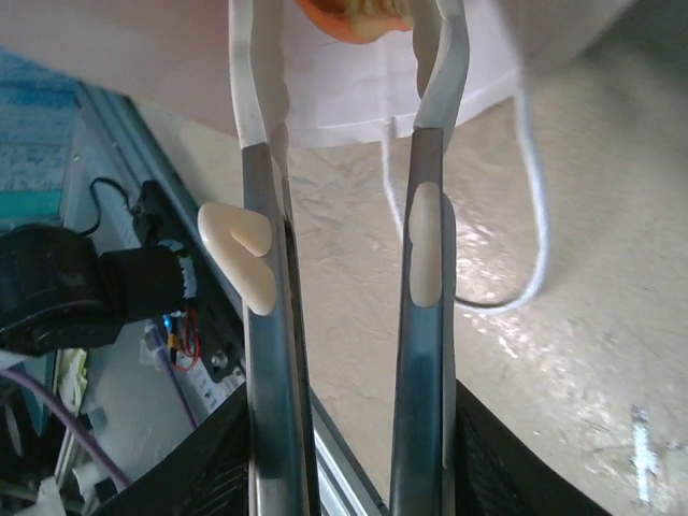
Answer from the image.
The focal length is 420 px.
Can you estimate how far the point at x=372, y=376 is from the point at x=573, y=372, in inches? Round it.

4 inches

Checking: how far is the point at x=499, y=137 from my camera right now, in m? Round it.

0.18 meters

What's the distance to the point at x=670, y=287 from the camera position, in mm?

149 millimeters

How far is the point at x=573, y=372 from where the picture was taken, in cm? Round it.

17 centimeters

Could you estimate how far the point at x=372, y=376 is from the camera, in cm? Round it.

25 centimeters

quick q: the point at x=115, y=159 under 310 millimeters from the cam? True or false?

False

